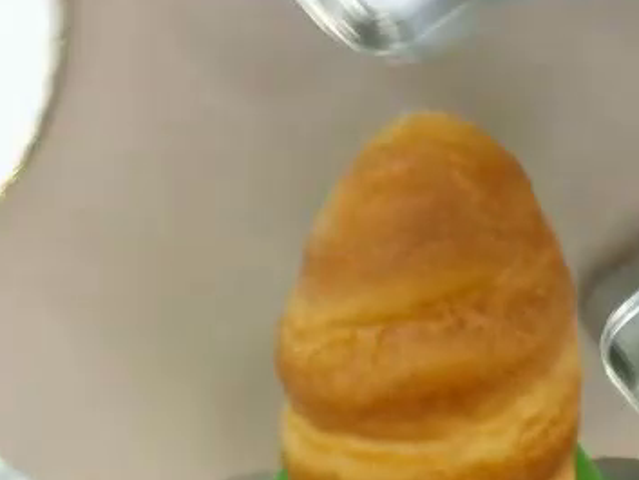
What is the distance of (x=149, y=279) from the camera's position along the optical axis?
359 millimetres

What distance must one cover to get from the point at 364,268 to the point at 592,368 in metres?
0.341

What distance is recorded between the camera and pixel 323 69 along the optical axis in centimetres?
31.2

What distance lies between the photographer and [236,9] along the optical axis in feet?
0.986

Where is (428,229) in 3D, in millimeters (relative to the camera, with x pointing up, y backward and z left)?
(1, -86, -14)

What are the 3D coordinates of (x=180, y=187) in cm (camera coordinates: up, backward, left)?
(2.8, -33.7, 7.3)

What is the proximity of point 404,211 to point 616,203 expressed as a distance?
0.291 meters

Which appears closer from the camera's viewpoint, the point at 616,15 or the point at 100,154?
the point at 616,15

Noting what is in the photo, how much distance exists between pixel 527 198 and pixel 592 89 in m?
0.256

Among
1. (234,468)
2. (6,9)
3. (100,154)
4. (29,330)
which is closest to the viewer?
(6,9)

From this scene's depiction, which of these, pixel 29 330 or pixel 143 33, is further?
pixel 29 330

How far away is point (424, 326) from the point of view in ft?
0.276

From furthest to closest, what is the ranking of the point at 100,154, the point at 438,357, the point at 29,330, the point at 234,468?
the point at 234,468
the point at 29,330
the point at 100,154
the point at 438,357

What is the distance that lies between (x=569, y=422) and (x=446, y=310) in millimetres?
29

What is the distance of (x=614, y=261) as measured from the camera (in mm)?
349

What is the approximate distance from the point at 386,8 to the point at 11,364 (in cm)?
30.8

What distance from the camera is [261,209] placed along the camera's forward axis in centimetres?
34.1

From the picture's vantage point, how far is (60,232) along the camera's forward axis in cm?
34.8

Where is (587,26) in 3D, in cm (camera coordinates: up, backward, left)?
(11.0, -29.9, -13.1)

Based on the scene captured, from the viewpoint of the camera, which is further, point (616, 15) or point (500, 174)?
point (616, 15)

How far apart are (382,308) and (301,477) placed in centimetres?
3.2

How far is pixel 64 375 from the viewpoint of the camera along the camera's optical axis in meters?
0.387

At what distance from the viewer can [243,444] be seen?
15.98 inches
